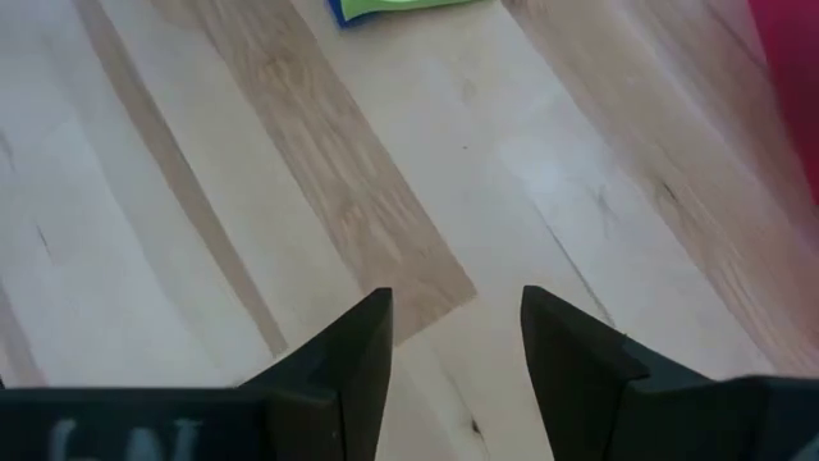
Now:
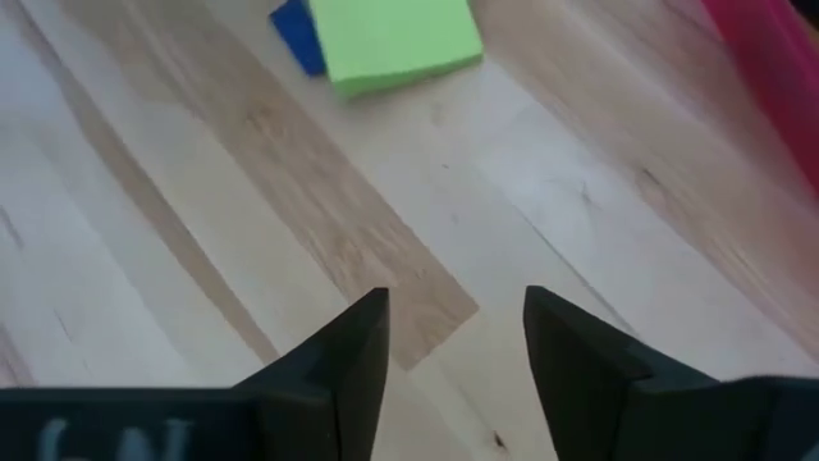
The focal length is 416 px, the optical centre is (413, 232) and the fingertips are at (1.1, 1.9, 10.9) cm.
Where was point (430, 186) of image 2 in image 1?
[447, 164]
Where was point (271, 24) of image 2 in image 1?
out of view
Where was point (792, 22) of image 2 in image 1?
out of view
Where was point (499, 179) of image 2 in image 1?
[518, 169]
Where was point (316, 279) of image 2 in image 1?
[318, 240]
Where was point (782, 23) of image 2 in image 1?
out of view
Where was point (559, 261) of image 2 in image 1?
[566, 262]
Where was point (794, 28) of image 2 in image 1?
out of view
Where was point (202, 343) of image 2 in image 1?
[198, 299]
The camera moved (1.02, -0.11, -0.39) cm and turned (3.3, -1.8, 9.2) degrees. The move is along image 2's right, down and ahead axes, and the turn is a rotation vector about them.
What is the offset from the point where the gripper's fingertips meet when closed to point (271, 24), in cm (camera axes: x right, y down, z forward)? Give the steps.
In image 1: out of view, so can't triangulate
Depth ~ 23.5 cm
Right of the camera = (x - centre x) * depth / focal length = (271 - 413) * 23.5 / 416 = -8.0 cm
Down from the camera = (y - centre y) * depth / focal length = (24 - 232) * 23.5 / 416 = -11.8 cm
Offset = (right, down, depth) - fingertips = (-8.0, -11.8, 23.5) - (1.1, 1.9, 10.9) = (-9.1, -13.7, 12.6) cm
Is that point where the fingertips would close? no
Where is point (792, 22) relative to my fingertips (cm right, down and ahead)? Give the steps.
In image 1: out of view, so can't triangulate
Depth ~ 16.4 cm
Right of the camera ~ 15.1 cm
Down from the camera ~ -8.4 cm
Offset = (right, down, depth) - fingertips = (15.1, -8.4, 16.4) - (1.1, 1.9, 10.9) = (14.0, -10.3, 5.5) cm
Is that point where the fingertips would close? no
